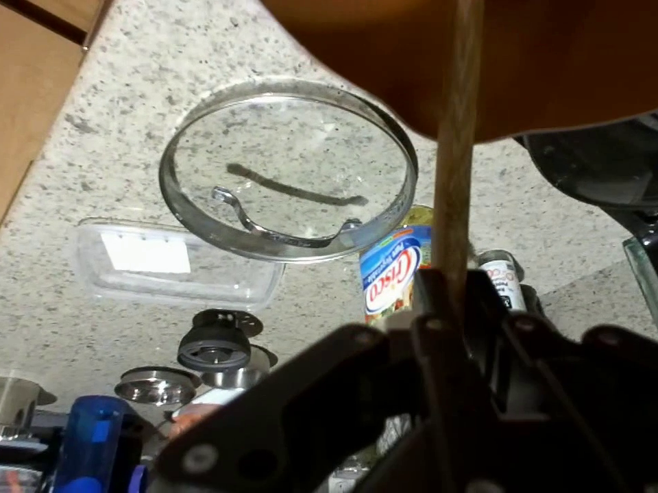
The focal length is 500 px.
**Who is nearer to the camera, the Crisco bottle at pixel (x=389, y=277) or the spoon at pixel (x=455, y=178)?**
The spoon

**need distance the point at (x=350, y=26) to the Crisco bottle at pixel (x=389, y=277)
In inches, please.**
13.3 inches

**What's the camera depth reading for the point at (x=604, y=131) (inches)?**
14.5 inches

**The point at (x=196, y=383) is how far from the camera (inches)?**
35.8 inches

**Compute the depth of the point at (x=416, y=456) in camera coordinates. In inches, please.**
3.4 inches

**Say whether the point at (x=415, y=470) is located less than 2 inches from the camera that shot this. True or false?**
False

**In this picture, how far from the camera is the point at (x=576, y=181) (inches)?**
15.7 inches

